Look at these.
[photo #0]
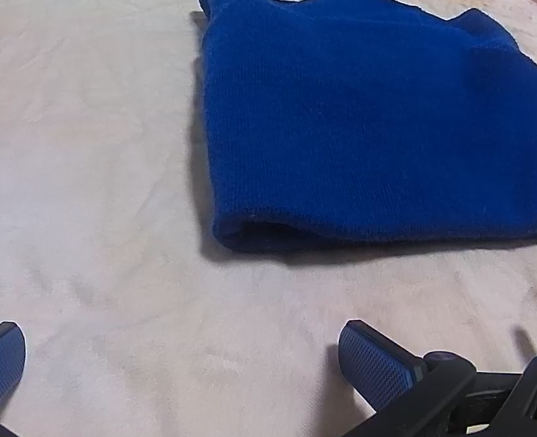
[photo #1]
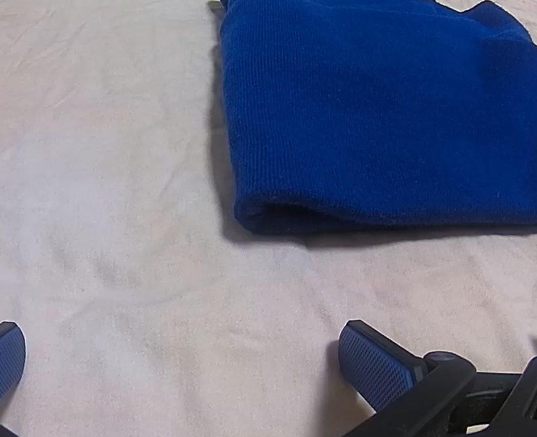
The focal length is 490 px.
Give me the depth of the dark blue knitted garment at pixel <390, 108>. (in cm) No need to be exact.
22

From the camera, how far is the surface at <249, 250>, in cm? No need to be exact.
19

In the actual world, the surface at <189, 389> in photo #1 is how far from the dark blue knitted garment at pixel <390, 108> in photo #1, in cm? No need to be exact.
16

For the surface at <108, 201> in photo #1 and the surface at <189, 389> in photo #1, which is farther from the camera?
surface at <108, 201> in photo #1

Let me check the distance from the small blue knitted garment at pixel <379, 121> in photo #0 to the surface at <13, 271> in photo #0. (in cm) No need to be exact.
17

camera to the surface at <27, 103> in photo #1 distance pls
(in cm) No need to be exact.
26

